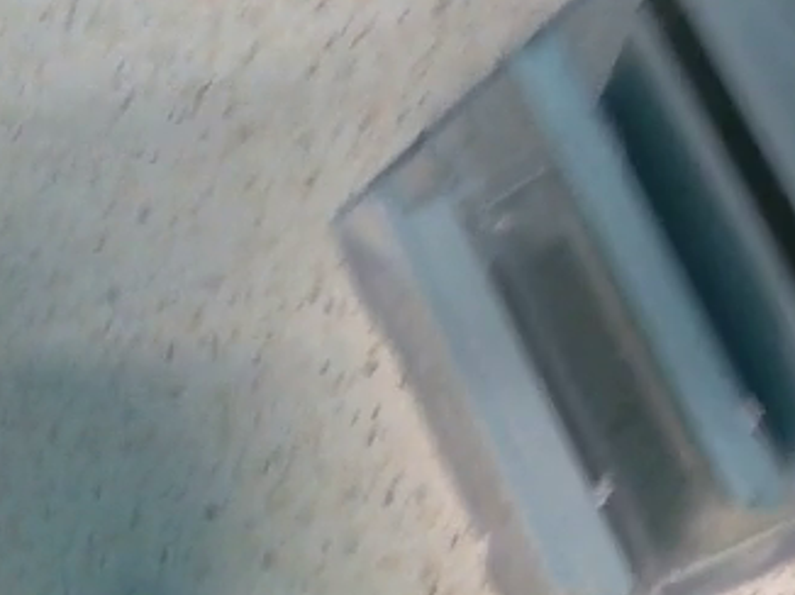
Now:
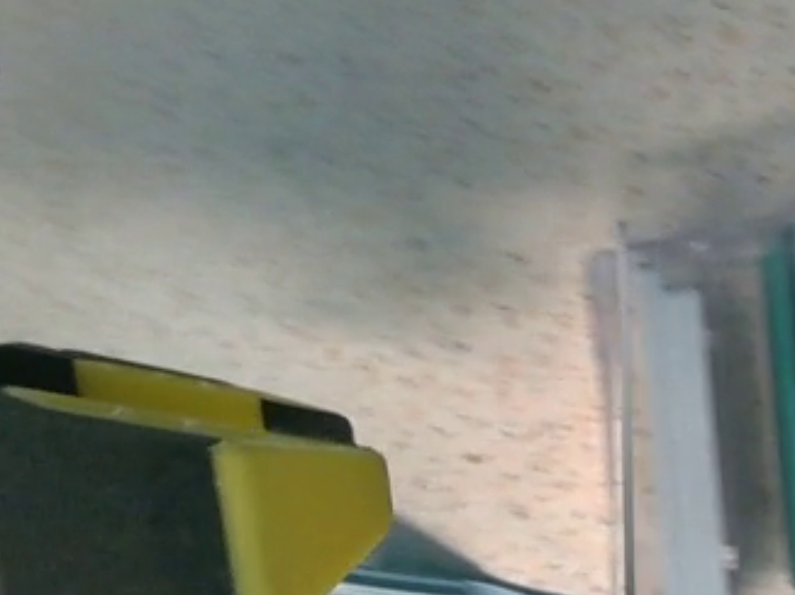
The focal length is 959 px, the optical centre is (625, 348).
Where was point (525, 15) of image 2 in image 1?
[168, 24]
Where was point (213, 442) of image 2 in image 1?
moved
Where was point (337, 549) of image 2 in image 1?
moved
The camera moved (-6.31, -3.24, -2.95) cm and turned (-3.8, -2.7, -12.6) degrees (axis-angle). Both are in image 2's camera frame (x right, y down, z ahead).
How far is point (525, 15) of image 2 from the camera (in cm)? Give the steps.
In image 1: (168, 24)
Lens distortion: small
Without the rotation = (168, 24) rotated by (3.8, 2.7, 12.6) degrees = (299, -130)
Parallax in x = 299 - 525 = -226 px
Pixels from centre = 299 - 625 = -326 px
Depth = (focal length * move right - pixels from centre * move ahead) / parallax = (959 * (-6.31) - (-326) * (-2.95)) / (-226) = (-6051.29 - 961.7) / (-226) = -7012.99 / (-226) = 31.0 cm
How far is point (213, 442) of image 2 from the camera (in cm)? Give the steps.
In image 1: it moved, so can't triangulate
Depth by eye: about 14.3 cm
